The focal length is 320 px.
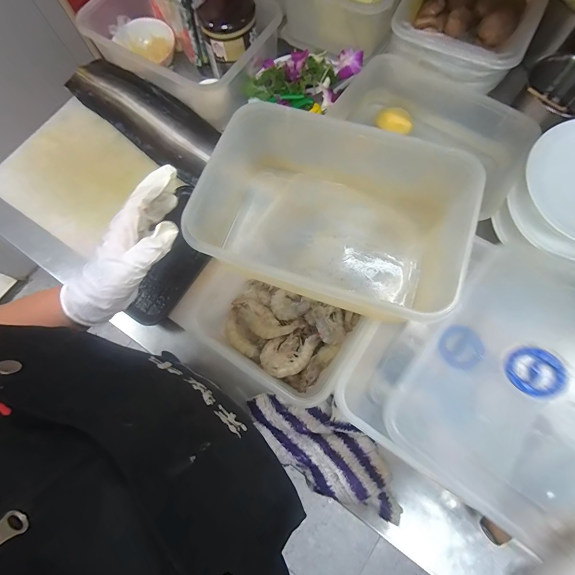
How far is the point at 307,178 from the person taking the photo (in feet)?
1.57

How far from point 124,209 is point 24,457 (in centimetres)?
23.6

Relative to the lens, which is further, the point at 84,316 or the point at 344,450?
the point at 344,450

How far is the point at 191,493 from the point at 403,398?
269 millimetres

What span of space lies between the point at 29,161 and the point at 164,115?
278mm

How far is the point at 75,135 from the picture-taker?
2.094 feet

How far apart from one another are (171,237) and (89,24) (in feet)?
1.94

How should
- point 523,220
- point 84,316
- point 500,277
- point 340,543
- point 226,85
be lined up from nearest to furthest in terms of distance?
point 84,316 → point 500,277 → point 523,220 → point 226,85 → point 340,543

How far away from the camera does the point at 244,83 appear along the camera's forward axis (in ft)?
1.91

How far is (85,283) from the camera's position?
0.31 metres

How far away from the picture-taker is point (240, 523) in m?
0.21

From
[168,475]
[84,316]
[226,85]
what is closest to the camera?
[168,475]

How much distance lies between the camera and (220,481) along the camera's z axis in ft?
0.74

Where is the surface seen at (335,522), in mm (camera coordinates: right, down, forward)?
(166, 809, 1085)

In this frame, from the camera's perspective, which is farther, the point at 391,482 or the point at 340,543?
the point at 340,543

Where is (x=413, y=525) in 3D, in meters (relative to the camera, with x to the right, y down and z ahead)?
(0.174, 0.329, 0.436)

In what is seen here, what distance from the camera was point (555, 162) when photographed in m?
0.46

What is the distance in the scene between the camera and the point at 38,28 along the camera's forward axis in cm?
106.2

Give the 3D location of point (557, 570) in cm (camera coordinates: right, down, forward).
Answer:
(22.5, 23.5, 26.2)

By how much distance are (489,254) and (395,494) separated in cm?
35.6

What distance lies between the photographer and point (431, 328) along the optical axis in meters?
0.41

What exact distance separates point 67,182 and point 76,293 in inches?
17.89
